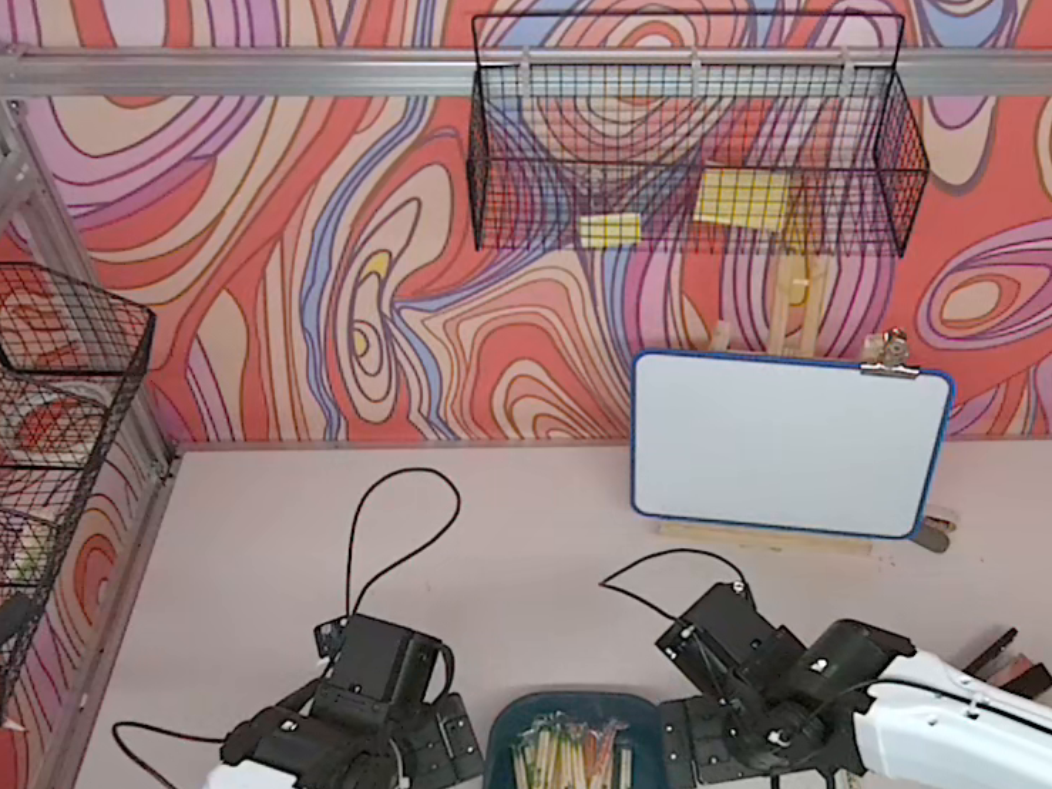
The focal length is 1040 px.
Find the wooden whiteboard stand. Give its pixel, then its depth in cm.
(795, 308), 93.6 cm
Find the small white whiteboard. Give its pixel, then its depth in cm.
(807, 443), 99.9 cm
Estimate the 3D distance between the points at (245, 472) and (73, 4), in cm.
50.9
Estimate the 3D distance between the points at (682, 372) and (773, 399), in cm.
8.8
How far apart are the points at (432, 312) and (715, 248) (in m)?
0.310
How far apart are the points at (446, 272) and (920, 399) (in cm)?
50.3
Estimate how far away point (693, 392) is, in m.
0.969
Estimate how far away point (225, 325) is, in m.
1.138
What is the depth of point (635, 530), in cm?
111.4
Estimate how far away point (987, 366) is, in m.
1.178
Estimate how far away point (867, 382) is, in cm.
95.8
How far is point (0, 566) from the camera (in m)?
0.781
